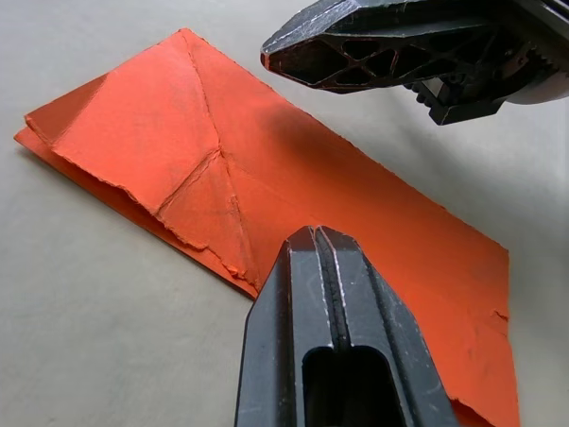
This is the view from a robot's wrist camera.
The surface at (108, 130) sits 4.0 in from the camera.
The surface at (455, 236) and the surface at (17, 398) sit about 5.7 in from each other.
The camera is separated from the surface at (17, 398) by 2.9 in.
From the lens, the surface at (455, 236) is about 5.8 in away.
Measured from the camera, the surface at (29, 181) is 3.6 in away.
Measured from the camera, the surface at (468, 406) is 4.1 in away.
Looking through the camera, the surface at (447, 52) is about 4.5 in away.
